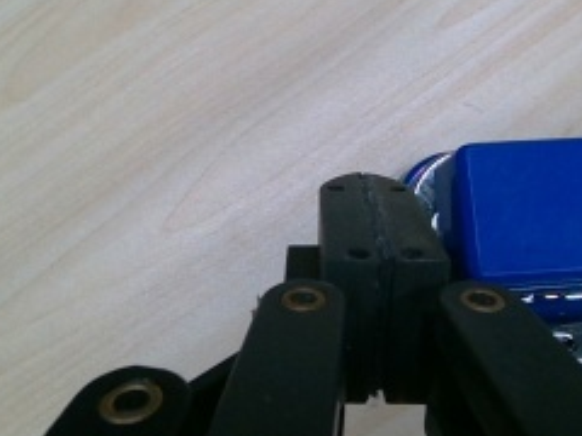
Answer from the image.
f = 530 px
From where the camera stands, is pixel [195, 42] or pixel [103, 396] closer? Pixel [103, 396] is the nearer one.
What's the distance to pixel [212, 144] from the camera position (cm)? 15.9 cm from the camera.
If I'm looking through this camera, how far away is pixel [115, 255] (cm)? 15.6 cm from the camera.
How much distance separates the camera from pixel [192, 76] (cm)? Maybe 16.5 cm.
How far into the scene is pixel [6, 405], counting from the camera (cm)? Roughly 15.2 cm.
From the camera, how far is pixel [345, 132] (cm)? Estimated at 15.3 cm.
